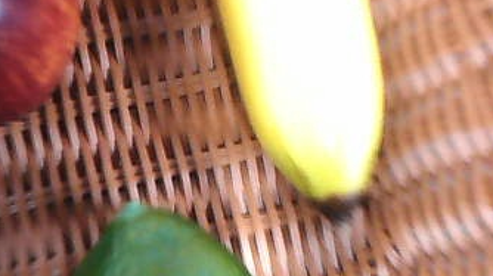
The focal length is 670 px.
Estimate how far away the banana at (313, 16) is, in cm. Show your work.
Real span ~ 4.1 cm
Endpoints: (224, 34), (369, 5)
Span in pixels = sqrt((369 - 224)**2 + (34 - 5)**2) = 148 px
Distance = focal length * real span / span in pixels = 670 * 4.1 / 148 = 18.6 cm
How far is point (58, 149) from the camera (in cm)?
20.5
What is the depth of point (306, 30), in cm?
17.7
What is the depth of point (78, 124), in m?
0.208
